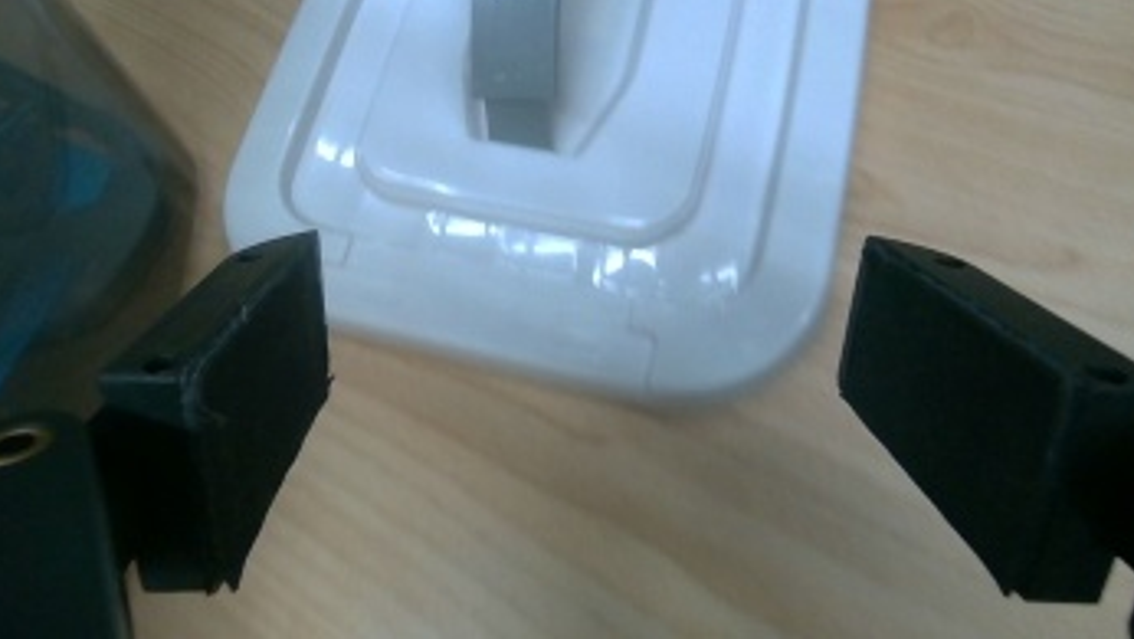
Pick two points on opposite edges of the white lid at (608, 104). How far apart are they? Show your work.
True size ≈ 17.4 cm
Endpoints: (279, 59), (851, 138)
Size in pixels = sqrt((851 - 279)^2 + (138 - 59)^2) = 577 px
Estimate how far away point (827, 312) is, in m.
0.182
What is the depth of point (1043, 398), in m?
0.068
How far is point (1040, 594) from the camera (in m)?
0.072
